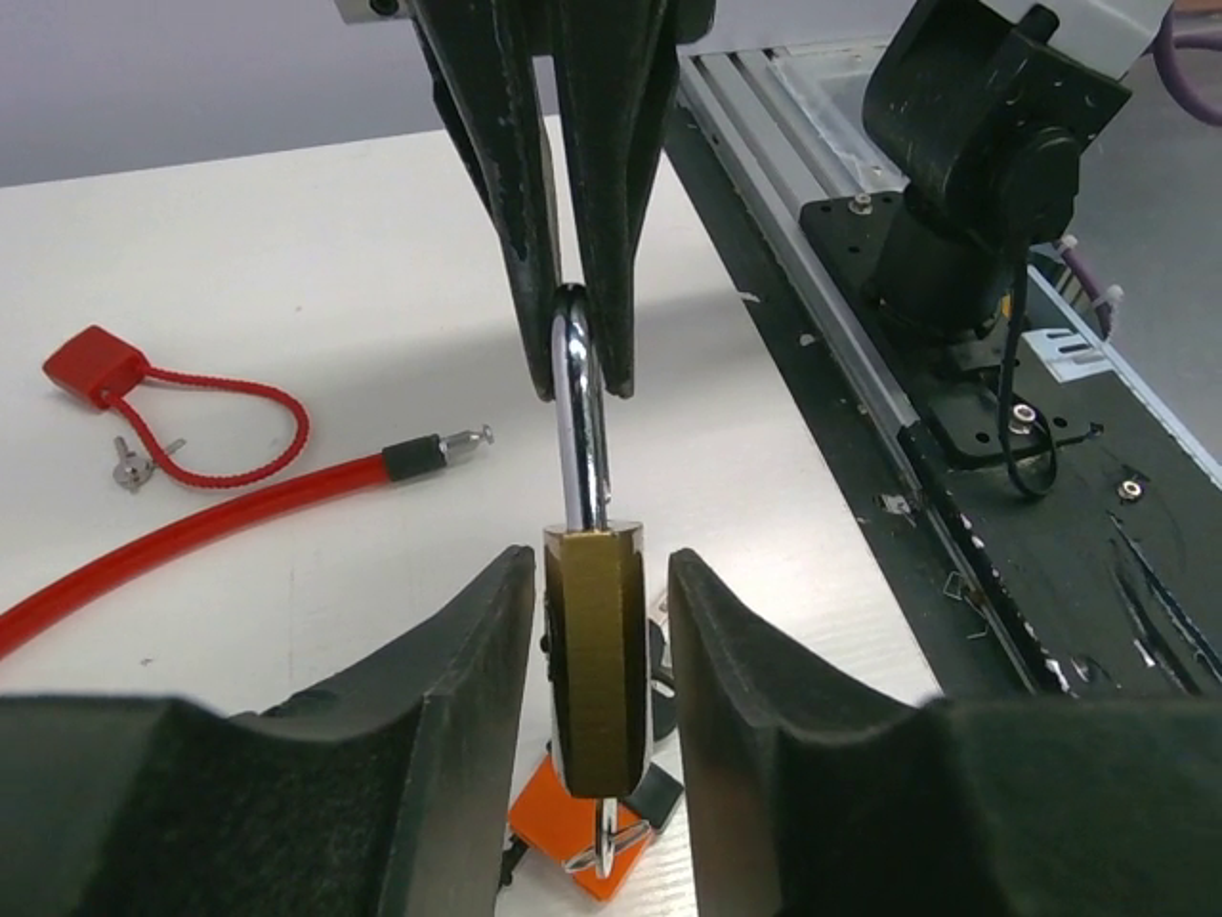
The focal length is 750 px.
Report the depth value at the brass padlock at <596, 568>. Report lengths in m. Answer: 0.11 meters
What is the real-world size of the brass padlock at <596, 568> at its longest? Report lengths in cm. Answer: 4 centimeters
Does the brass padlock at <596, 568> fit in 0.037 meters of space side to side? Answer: Yes
